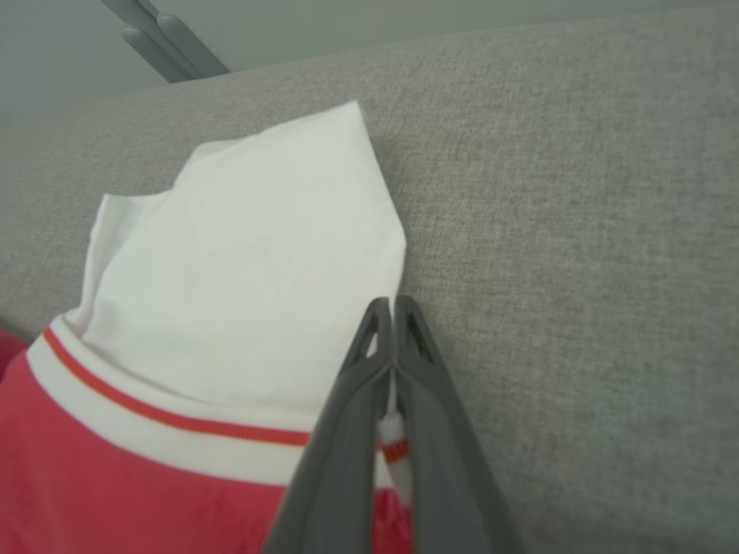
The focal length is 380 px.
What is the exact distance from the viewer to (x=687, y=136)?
0.087 meters

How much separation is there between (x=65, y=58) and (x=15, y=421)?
0.751 meters

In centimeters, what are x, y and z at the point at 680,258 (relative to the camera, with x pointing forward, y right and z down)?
(7.8, 6.7, -0.4)

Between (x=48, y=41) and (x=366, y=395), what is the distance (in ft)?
2.671

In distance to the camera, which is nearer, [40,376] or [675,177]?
[675,177]

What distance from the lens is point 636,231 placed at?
83 millimetres

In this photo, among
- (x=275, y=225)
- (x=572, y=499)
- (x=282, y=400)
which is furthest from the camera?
(x=275, y=225)

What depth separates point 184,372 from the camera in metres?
0.102

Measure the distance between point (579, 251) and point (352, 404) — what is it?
62 mm

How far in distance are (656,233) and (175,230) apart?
0.440ft

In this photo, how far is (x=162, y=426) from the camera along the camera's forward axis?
95 mm

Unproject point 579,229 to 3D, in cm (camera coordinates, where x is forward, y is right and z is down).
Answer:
(8.8, 5.0, -1.1)

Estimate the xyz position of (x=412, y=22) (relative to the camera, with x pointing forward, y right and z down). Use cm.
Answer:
(39.8, 4.7, -27.3)

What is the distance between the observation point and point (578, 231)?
3.48 inches

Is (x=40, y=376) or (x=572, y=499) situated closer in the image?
(x=572, y=499)

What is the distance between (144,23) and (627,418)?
67.5 cm

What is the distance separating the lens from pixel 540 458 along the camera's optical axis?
74mm

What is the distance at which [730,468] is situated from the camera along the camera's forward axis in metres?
0.063

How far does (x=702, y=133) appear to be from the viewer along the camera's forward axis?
0.086 meters

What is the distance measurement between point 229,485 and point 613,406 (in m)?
0.085

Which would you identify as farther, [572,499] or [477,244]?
[477,244]

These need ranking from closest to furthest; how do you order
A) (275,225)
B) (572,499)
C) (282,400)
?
(572,499), (282,400), (275,225)

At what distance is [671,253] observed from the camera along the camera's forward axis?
0.079 meters
